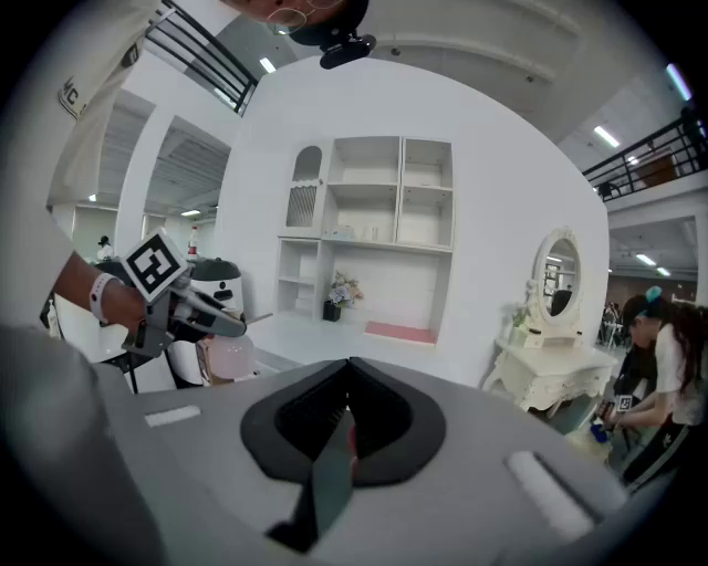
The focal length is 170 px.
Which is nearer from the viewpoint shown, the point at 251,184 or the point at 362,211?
the point at 362,211

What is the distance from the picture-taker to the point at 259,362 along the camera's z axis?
0.590 meters

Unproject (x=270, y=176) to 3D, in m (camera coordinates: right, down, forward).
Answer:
(-0.710, -0.887, 1.219)

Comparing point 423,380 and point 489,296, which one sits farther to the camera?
point 489,296

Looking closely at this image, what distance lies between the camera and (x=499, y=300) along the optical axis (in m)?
0.898

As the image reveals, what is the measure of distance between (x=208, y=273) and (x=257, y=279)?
0.479 meters

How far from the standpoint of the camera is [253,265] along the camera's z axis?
1.340 metres

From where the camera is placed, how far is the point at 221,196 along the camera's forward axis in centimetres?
140.0

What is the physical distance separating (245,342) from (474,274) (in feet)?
3.868

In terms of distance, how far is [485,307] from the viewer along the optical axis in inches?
36.49

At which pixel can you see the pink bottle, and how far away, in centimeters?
[227, 357], 19.4 centimeters

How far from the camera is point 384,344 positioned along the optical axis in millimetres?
822

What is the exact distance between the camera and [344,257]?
1133 mm

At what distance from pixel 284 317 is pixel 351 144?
1140 millimetres

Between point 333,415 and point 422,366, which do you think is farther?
point 422,366

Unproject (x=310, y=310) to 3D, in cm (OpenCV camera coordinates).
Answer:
(-31.8, 22.7, 120.5)

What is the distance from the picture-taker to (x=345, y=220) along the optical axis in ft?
3.587

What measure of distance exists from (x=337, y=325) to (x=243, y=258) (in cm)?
108.4
